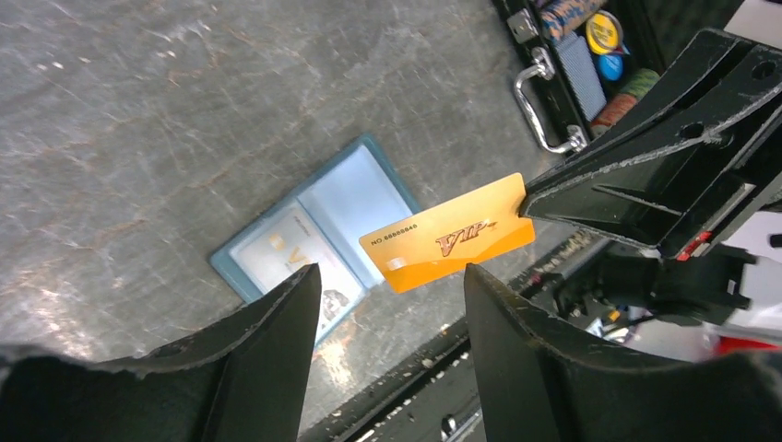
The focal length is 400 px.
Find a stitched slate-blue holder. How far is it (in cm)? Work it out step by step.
Position in the image: (354, 198)
Opposite edges: (287, 195), (365, 292)
Size in the image = √((365 − 287)² + (292 − 195)²) = 124 px
Actual size ≈ 9.8 cm
Distance from the camera = focal length × actual size / size in the image = 400 × 9.8 / 124 = 31.6 cm
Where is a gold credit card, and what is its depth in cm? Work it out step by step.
Position in the image: (470, 229)
Opposite edges: (377, 266), (516, 210)
Size in the image = √((516 − 377)² + (266 − 210)²) = 150 px
Actual size ≈ 7.6 cm
Distance from the camera = focal length × actual size / size in the image = 400 × 7.6 / 150 = 20.3 cm
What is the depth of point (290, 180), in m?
0.303
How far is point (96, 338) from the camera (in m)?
0.237
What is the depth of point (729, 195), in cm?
18.4
